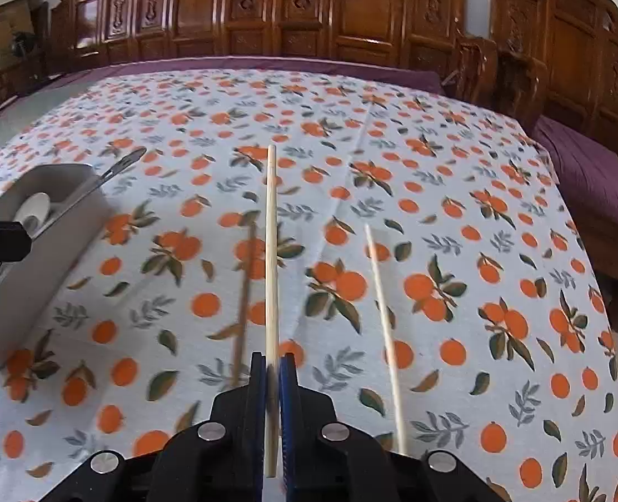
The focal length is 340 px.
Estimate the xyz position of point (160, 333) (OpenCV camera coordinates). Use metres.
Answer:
(-0.102, 0.056, 0.216)

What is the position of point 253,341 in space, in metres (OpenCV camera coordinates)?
(-0.036, 0.059, 0.218)

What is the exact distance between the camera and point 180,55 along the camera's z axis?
4.160 ft

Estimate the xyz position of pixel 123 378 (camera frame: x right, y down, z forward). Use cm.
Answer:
(-12.0, 8.3, 18.9)

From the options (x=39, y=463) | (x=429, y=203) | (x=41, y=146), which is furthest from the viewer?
(x=41, y=146)

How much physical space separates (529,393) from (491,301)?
0.272 feet

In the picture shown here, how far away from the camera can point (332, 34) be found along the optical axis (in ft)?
3.624

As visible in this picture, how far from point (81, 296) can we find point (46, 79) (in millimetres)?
1935

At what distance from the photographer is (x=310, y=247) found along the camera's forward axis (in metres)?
0.281

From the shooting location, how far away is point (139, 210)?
0.311m

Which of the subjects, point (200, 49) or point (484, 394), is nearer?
point (484, 394)

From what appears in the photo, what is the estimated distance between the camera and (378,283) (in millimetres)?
256

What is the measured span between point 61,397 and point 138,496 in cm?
17.7

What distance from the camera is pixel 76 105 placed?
0.584 m

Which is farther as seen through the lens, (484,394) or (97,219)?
(97,219)

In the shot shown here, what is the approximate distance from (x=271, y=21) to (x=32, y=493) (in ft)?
4.792

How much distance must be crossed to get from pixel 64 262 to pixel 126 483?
259 millimetres

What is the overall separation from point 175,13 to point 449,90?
46.12 inches

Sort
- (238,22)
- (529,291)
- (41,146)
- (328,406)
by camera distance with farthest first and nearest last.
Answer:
(238,22) > (41,146) > (529,291) > (328,406)

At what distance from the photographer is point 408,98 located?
1.858ft

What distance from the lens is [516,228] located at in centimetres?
32.0

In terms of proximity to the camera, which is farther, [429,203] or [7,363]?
[429,203]

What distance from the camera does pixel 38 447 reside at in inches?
5.63
